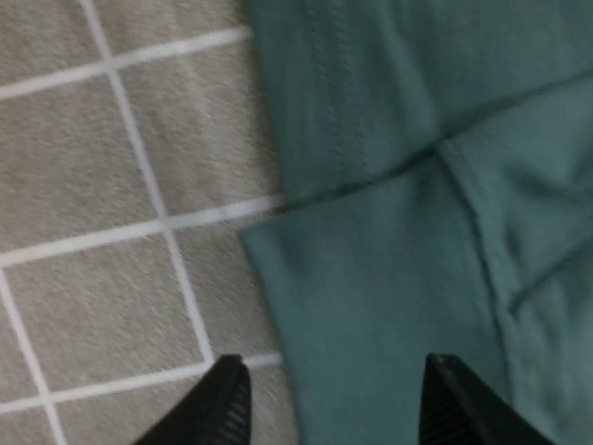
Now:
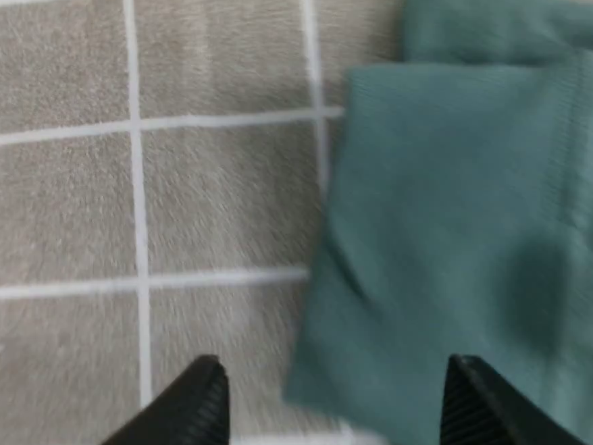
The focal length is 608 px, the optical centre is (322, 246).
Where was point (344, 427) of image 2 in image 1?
out of view
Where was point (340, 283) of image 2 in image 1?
out of view
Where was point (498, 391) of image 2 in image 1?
on the gripper
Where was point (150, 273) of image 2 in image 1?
out of view
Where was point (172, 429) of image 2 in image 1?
on the gripper
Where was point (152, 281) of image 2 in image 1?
out of view
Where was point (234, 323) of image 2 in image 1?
out of view
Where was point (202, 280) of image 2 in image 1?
out of view
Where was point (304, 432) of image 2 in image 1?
out of view
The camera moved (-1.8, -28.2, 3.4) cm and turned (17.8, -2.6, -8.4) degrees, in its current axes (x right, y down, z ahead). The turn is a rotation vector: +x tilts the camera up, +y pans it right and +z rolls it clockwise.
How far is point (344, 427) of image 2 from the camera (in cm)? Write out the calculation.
In image 1: out of view, so can't triangulate
Depth by eye ≈ 14.2 cm
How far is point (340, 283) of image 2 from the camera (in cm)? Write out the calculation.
In image 1: out of view, so can't triangulate
Depth by eye ≈ 14.6 cm
